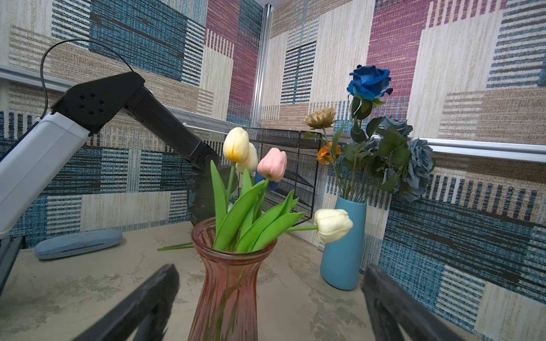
**What lateral direction should the gripper take to retreat from the pink vase? Answer in JSON.**
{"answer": "right"}

**the spot where the pink tulip seen at column 272, row 166 is: what camera-relative move (left/right, up/down, forward/back) gets the yellow tulip seen at column 236, row 142 there? (in meters) Use signs: + is left and down and forward. Answer in JSON.**
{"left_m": -0.046, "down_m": 0.028, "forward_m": -0.005}

**On screen, is the pink vase positioned down or up compared with the pink tulip seen at column 272, row 166? Answer in JSON.**
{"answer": "down"}

**Would moving the gripper ahead by 0.09 metres leave its fingertips short of the pink vase? Answer in JSON.**
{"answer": false}

